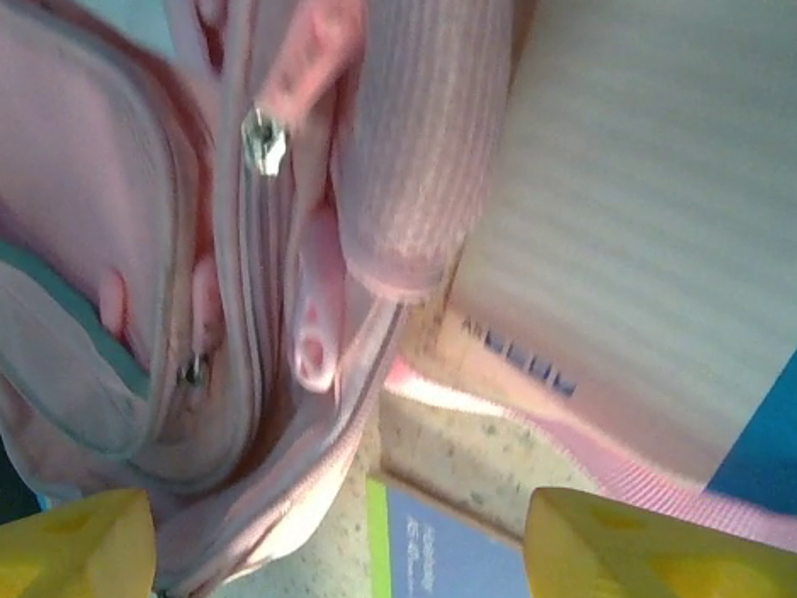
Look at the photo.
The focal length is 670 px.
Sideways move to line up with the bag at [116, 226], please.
Estimate: 73 millimetres left.

